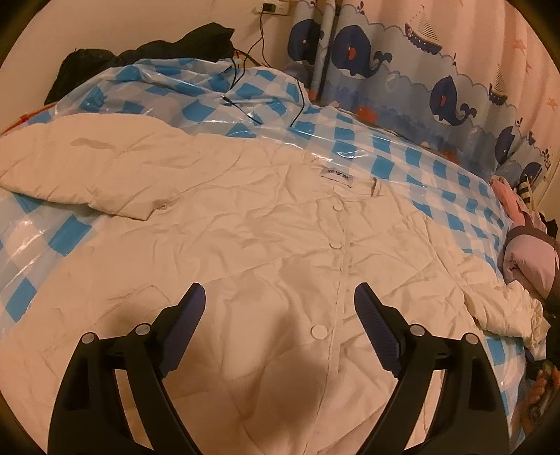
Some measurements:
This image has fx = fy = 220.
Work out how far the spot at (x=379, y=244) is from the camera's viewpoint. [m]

~0.299 m

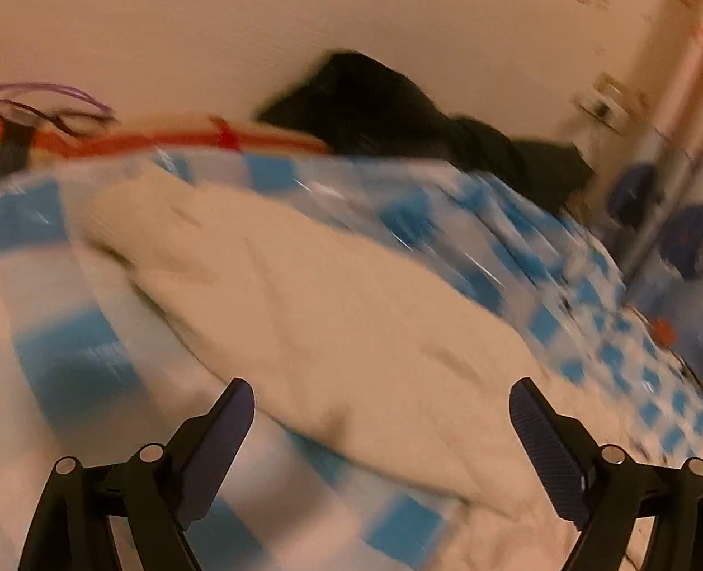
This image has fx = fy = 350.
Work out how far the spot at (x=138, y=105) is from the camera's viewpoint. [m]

~0.227 m

